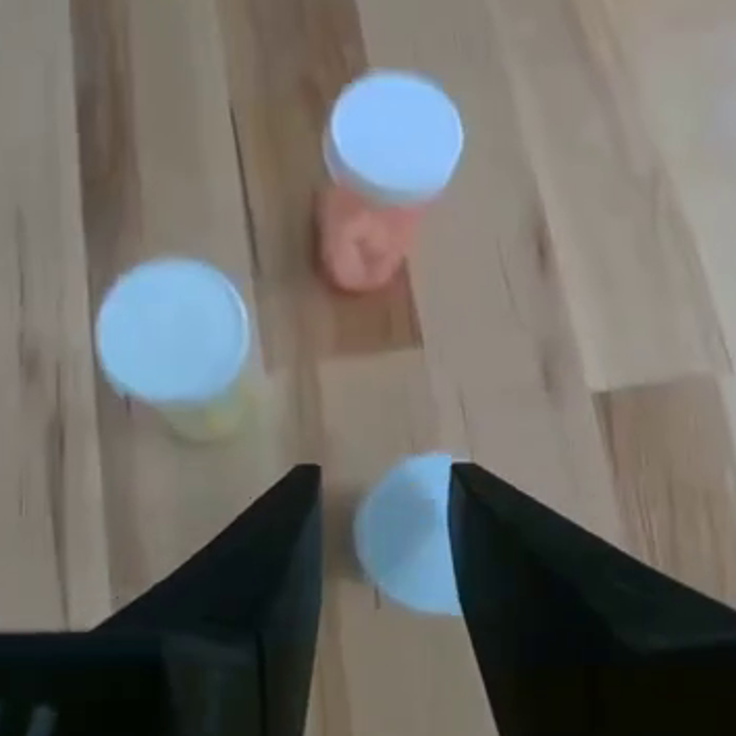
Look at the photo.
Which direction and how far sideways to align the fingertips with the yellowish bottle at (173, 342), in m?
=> Lining my fingers up with the yellowish bottle at (173, 342) takes a sideways move of 0.038 m left.
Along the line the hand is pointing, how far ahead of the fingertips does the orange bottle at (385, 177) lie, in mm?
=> For the fingertips to be even with the orange bottle at (385, 177), the arm must advance 35 mm.
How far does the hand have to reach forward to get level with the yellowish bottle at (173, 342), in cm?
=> The forward offset of the yellowish bottle at (173, 342) from the gripper's fingertips along the approach axis is 1.3 cm.
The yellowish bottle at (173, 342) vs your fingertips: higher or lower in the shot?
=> In the shot, the yellowish bottle at (173, 342) appears higher than the fingertips.
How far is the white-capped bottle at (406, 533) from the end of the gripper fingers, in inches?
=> The straight-line distance between the gripper tips and the white-capped bottle at (406, 533) is 0.3 in.
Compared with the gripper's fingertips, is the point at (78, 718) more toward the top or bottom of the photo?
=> The point at (78, 718) is nearer the bottom of the photo than the gripper's fingertips.
